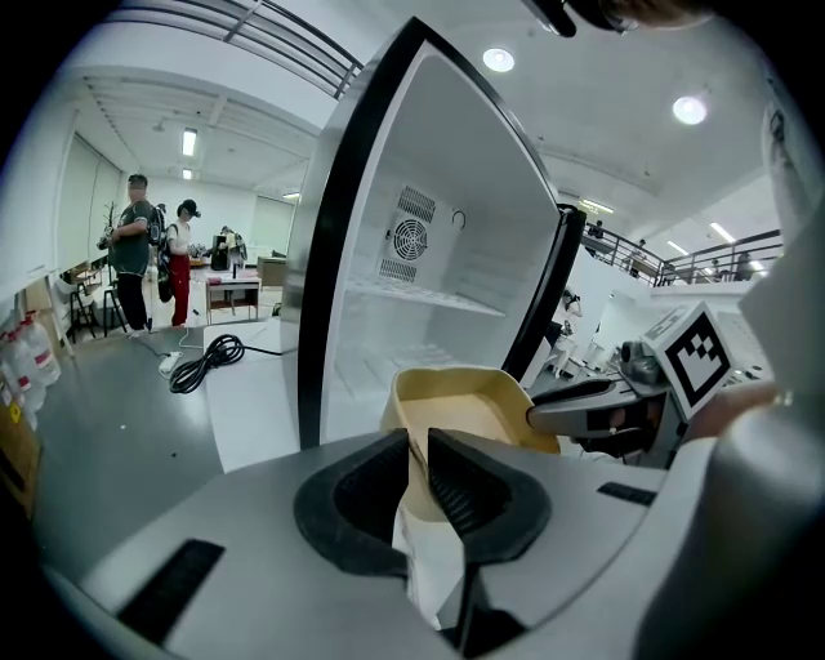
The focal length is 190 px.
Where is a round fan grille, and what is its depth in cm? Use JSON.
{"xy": [410, 235], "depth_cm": 36.3}
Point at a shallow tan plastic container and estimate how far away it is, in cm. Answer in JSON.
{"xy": [482, 402], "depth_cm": 19.7}
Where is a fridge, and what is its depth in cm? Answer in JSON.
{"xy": [433, 246], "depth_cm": 42.2}
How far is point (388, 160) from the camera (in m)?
0.276
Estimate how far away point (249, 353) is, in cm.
34.8
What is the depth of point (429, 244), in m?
0.413
